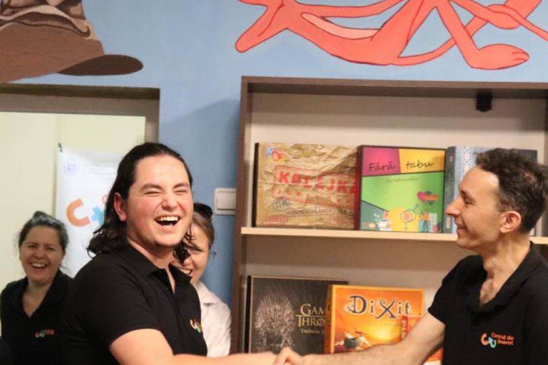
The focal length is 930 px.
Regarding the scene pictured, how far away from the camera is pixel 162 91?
3.78 meters

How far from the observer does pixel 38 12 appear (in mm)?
3776

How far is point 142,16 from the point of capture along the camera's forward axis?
380 cm

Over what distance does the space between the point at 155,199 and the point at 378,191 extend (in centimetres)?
162

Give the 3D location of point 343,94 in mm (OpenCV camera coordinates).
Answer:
(277, -349, 3778)

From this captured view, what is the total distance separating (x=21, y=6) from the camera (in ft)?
12.4

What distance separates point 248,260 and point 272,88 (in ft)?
2.25

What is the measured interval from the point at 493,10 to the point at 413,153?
0.72 meters

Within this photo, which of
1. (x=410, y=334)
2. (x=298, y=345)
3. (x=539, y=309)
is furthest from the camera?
(x=298, y=345)

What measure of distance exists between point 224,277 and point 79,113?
96 cm

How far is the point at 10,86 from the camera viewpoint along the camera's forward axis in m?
3.83

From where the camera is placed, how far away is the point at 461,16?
3.83 metres

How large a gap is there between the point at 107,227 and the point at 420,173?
1.73 metres

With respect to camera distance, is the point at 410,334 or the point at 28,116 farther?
the point at 28,116

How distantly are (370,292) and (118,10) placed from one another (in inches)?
59.7

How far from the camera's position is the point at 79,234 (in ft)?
13.5

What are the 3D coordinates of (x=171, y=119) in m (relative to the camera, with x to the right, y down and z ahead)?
(-0.41, -0.25, 3.77)

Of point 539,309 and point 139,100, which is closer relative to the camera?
point 539,309

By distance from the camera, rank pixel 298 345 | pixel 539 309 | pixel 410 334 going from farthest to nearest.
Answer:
pixel 298 345 > pixel 410 334 > pixel 539 309

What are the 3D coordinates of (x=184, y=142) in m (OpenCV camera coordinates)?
(-0.36, -0.16, 3.75)

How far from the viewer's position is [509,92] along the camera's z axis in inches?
144

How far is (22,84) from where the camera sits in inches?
149
